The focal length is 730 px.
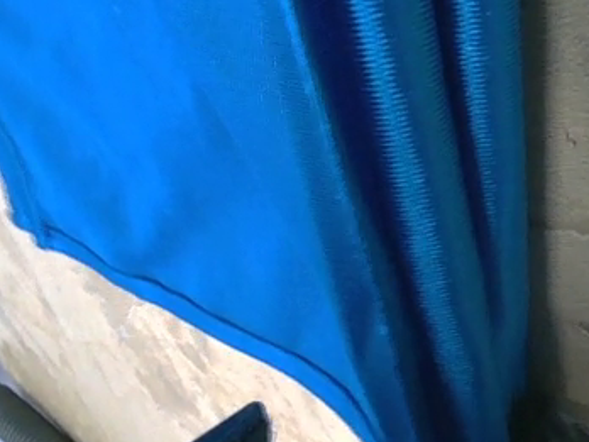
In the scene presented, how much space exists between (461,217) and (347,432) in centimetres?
11.6

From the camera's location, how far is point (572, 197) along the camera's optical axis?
0.115m

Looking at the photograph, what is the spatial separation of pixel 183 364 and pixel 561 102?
0.191 metres

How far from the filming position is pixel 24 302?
0.378m

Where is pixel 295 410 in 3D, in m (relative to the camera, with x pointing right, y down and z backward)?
(0.001, 0.058, -0.222)

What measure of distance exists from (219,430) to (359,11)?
7.4 centimetres

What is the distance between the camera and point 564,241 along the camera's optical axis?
0.391ft

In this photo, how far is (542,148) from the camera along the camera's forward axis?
0.115 metres

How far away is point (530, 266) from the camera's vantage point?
12.8 cm

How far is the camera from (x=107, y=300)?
29.3cm

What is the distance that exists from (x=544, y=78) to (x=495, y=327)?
0.136 feet

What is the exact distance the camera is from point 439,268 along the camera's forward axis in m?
0.108

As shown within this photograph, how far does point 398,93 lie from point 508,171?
2.2 centimetres

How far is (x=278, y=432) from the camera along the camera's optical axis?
0.783 feet

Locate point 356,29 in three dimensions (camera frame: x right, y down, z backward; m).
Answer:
(0.008, -0.025, -0.097)

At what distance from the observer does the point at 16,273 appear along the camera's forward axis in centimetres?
36.4

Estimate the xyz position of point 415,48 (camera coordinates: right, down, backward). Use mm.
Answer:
(16, -23, -98)
